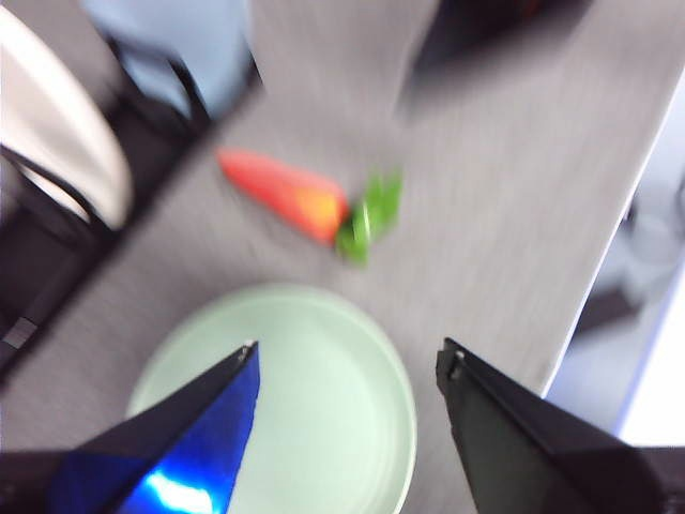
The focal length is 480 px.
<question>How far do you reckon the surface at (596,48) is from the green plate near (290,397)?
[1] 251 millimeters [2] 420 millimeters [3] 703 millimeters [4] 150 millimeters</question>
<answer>[2] 420 millimeters</answer>
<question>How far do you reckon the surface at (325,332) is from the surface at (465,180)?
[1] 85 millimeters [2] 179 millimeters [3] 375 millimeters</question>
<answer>[2] 179 millimeters</answer>
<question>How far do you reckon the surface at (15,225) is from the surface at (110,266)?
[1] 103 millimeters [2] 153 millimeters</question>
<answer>[1] 103 millimeters</answer>
